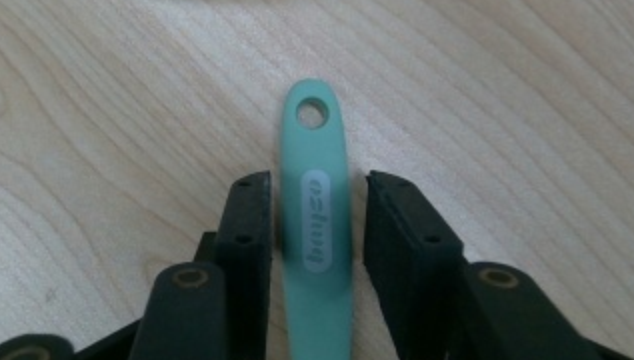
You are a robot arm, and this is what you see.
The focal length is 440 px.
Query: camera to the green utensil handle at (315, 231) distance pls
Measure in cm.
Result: 9.2 centimeters.
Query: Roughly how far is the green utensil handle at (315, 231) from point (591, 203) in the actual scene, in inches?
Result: 3.1 inches.
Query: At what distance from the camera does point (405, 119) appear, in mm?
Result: 117 millimeters.
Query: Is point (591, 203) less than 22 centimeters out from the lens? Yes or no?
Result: Yes.
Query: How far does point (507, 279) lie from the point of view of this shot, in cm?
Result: 7.1 centimeters.
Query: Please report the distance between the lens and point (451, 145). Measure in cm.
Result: 11.8 centimeters.
